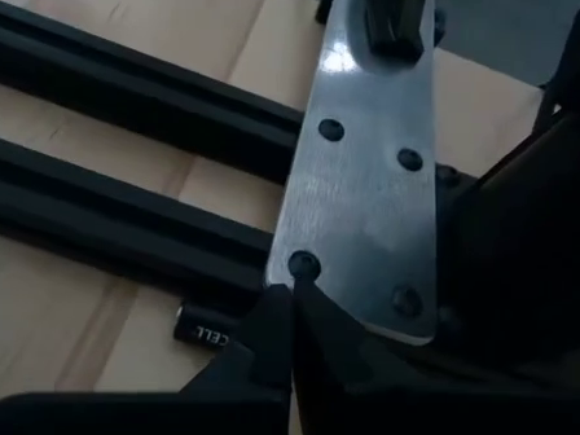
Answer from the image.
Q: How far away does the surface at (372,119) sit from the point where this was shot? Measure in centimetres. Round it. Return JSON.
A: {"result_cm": 15}
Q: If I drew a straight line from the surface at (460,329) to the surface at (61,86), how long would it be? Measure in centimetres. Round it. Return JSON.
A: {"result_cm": 14}
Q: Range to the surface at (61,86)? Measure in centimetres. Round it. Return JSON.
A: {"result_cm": 13}
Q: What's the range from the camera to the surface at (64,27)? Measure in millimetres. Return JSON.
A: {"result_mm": 134}
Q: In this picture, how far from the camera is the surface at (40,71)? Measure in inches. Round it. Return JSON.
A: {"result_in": 5}
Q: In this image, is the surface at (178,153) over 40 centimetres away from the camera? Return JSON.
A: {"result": false}
